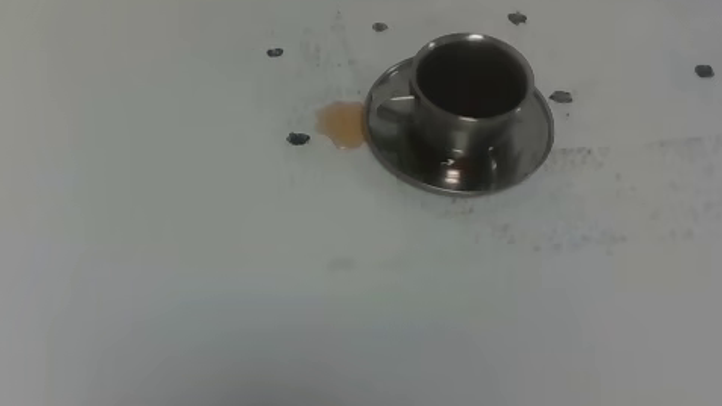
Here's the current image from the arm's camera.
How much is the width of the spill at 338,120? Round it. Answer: Roughly 1 inch
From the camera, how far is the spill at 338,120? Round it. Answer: Roughly 18 inches
